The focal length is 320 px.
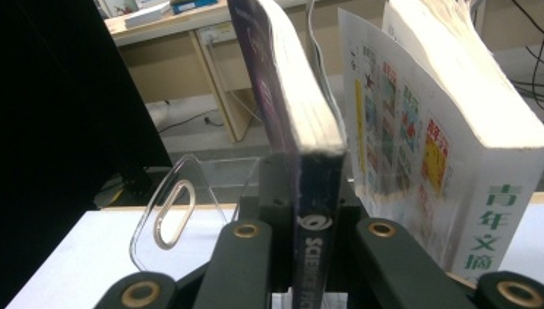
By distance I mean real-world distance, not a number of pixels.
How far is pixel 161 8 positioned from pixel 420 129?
1691 millimetres

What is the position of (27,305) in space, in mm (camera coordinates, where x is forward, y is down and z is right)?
(431, 209, -340)

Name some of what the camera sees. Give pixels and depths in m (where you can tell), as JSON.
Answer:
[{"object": "thick white book", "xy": [462, 150], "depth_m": 0.104}, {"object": "dark purple book", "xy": [287, 91]}, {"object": "clear acrylic rack", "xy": [168, 216]}]

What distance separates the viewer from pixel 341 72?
1492 millimetres

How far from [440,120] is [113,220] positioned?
1.797ft

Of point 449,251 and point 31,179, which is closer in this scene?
point 449,251

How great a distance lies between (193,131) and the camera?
2091 mm

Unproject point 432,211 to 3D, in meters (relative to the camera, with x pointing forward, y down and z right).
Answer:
(0.140, 0.025, 0.070)

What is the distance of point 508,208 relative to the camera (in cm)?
9.9

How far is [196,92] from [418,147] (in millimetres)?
1662

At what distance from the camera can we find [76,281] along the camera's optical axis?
44.3 centimetres

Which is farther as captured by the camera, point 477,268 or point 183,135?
point 183,135

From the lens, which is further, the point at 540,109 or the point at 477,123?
the point at 540,109

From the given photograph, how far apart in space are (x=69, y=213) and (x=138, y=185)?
320 millimetres

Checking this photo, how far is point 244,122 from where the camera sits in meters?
1.89

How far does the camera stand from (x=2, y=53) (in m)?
1.15

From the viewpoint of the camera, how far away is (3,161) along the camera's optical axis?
3.796ft

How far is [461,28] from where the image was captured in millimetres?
159
